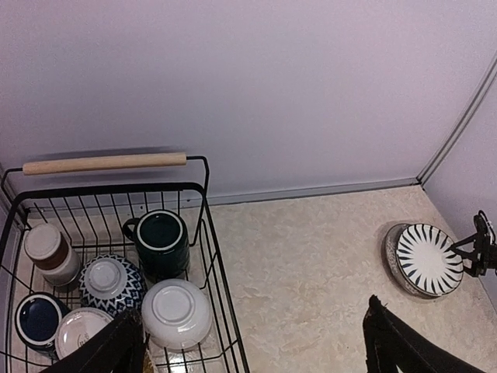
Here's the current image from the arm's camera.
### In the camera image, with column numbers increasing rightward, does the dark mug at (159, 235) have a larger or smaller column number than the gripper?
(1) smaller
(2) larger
1

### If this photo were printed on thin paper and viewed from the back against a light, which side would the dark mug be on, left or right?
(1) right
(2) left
1

